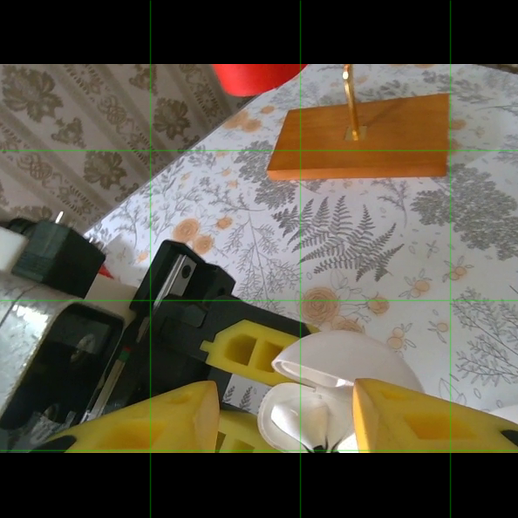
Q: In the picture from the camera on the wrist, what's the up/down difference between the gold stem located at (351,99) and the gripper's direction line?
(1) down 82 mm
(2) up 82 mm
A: 2
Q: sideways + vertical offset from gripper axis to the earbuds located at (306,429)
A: right 6 mm, down 17 mm
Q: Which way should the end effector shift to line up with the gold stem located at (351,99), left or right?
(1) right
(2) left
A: 1
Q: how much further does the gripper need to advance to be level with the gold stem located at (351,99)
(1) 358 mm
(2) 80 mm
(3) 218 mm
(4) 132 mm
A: 1
